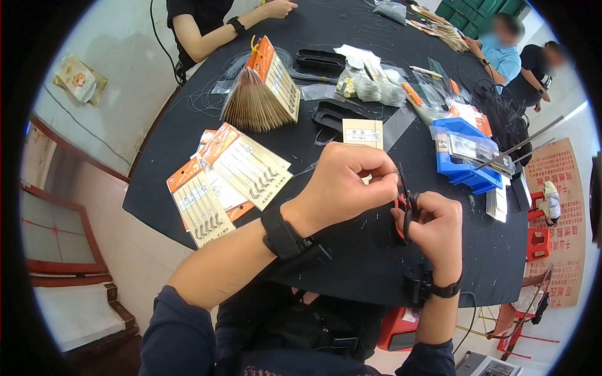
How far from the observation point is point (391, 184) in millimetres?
175

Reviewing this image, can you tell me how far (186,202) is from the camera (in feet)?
0.841

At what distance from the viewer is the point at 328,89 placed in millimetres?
342

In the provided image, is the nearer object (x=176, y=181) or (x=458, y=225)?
(x=458, y=225)

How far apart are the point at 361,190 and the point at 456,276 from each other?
0.644ft

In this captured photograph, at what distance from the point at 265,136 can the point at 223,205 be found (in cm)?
13.2

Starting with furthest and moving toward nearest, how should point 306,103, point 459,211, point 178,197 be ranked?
point 306,103, point 178,197, point 459,211

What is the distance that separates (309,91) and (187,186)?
28.0cm

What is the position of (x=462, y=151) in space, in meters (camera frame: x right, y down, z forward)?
(0.295, -0.096, 0.284)

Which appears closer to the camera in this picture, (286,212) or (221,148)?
(286,212)

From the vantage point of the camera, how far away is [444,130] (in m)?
0.309

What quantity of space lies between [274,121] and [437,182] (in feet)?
1.077

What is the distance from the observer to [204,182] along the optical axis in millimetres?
265

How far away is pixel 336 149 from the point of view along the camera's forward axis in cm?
17.7

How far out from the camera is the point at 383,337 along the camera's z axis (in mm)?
541

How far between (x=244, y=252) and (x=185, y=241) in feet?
0.443

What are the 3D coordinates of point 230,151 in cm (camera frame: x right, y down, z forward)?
(-12.8, -7.7, 27.6)

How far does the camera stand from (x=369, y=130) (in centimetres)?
29.2

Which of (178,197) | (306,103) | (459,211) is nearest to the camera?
(459,211)

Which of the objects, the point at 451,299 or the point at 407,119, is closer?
the point at 451,299

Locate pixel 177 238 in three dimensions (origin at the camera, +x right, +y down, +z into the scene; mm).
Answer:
(-217, 61, 250)

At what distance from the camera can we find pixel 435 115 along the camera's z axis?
1.128 ft

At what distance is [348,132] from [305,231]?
6.94 inches
